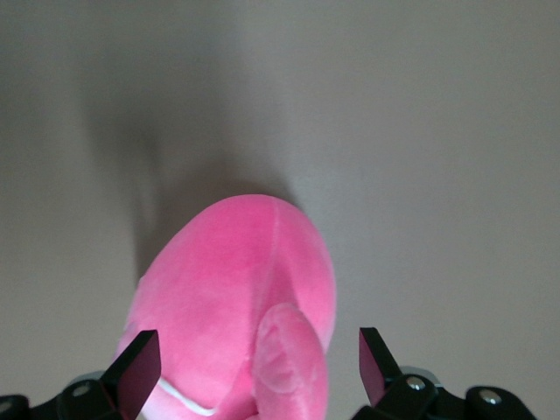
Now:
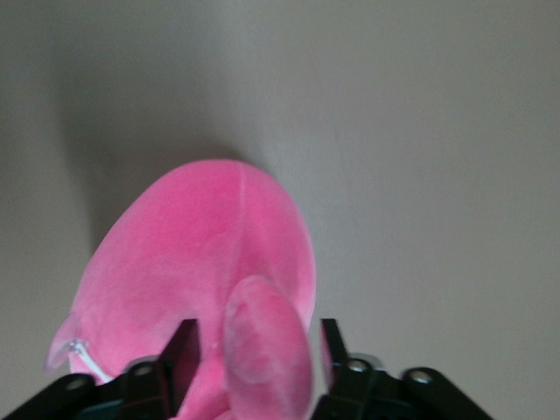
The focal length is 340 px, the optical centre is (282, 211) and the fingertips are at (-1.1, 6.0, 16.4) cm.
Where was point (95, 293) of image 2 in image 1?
[150, 306]
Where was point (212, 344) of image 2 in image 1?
[245, 357]
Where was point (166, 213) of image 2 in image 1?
[212, 243]
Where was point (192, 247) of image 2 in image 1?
[232, 273]
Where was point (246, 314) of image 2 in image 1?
[276, 335]
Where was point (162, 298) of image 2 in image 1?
[206, 316]
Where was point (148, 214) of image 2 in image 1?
[196, 242]
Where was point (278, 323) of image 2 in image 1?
[302, 345]
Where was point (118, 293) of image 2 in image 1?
[170, 308]
